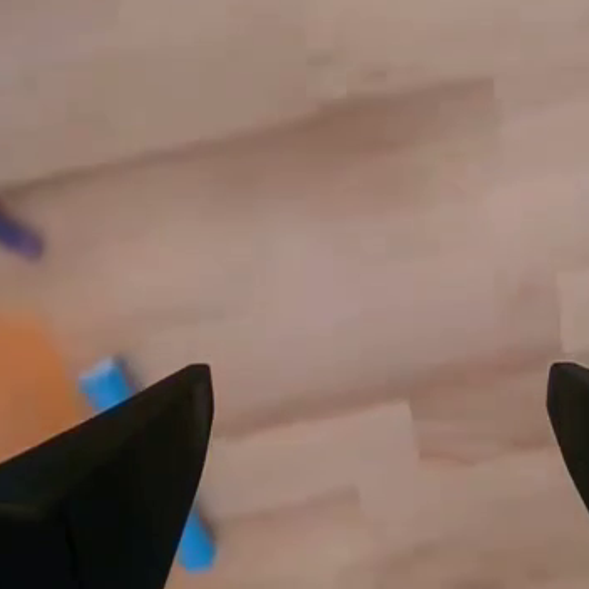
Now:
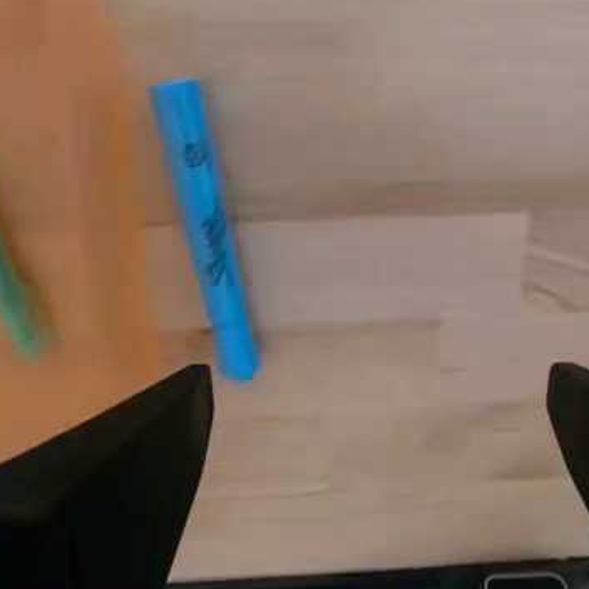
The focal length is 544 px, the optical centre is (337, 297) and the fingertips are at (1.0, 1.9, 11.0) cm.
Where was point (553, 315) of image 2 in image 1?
[450, 471]
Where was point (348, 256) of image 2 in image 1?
[269, 458]
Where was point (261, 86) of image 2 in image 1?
[169, 348]
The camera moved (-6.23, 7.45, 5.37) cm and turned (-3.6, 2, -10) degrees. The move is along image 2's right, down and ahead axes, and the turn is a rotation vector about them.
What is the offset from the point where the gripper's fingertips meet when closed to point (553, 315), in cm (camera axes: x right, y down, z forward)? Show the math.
In image 1: (450, 471)
Lens distortion: small
Without the rotation = (450, 471) rotated by (3.6, -2, 10) degrees = (400, 448)
Disparity in x = 400 - 553 = -153 px
Pixels from centre = 400 - 337 = 63 px
Depth = (focal length × move right - pixels from centre × move ahead) / disparity = (544 × (-6.23) - 63 × 5.37) / (-153) = (-3389.12 - 338.31) / (-153) = -3727.43 / (-153) = 24.4 cm
Right of the camera = (x - centre x) × depth / focal length = (553 - 337) × 24.4 / 544 = 9.7 cm
Down from the camera = (y - centre y) × depth / focal length = (315 - 297) × 24.4 / 544 = 0.8 cm
From the fingertips = (right, down, depth) - fingertips = (9.7, 0.8, 24.4) - (1.0, 1.9, 11.0) = (8.7, -1.1, 13.4) cm
Between the fingers? no
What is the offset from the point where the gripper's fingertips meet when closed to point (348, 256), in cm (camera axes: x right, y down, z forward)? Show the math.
In image 1: (269, 458)
Lens distortion: small
Without the rotation = (269, 458) rotated by (3.6, -2, 10) degrees = (227, 407)
Disparity in y = 407 - 256 = 151 px
Pixels from centre = 407 - 297 = 110 px
Depth = (focal length × move down - pixels from centre × move ahead) / disparity = (544 × 7.45 - 110 × 5.37) / 151 = (4052.8 - 590.7) / 151 = 3462.1 / 151 = 22.9 cm
Right of the camera = (x - centre x) × depth / focal length = (348 - 337) × 22.9 / 544 = 0.5 cm
Down from the camera = (y - centre y) × depth / focal length = (256 - 297) × 22.9 / 544 = -1.7 cm
From the fingertips = (right, down, depth) - fingertips = (0.5, -1.7, 22.9) - (1.0, 1.9, 11.0) = (-0.5, -3.6, 11.9) cm
Between the fingers? no
